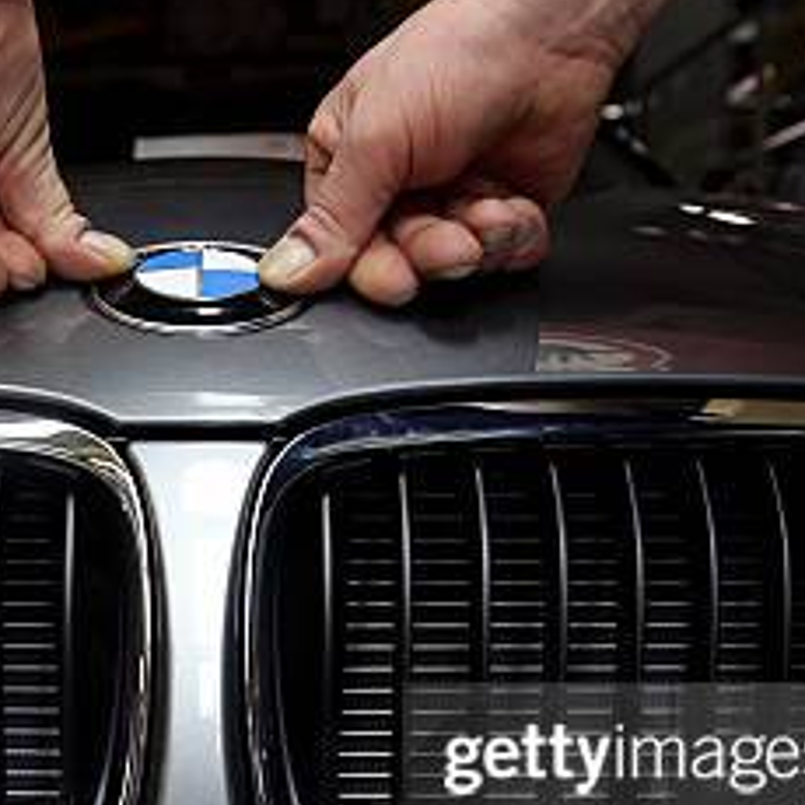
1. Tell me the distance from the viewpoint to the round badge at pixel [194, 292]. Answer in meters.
0.705 m
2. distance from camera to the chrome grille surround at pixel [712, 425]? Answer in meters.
0.655 m
